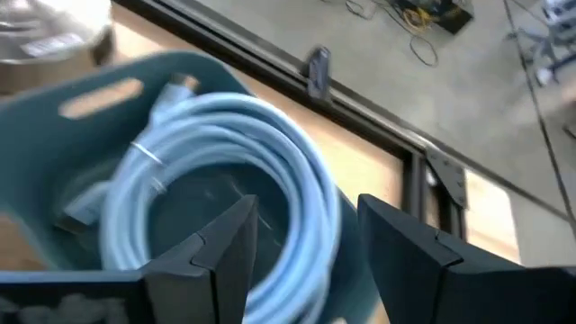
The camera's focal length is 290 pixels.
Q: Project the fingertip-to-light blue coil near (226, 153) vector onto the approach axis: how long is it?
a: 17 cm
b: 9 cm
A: b
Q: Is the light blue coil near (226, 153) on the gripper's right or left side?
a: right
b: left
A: b
